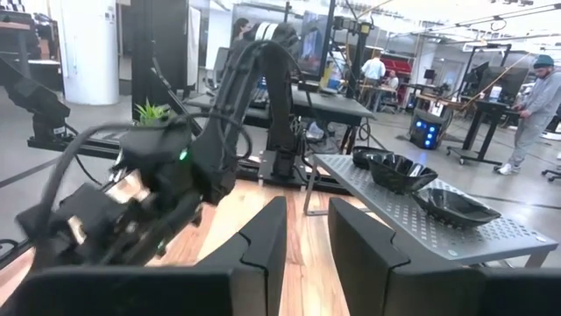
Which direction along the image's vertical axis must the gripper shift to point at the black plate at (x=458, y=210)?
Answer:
Down
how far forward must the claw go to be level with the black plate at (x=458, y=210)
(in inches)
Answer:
9.3 inches
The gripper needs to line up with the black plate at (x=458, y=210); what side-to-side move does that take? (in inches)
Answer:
Right: 9.1 inches
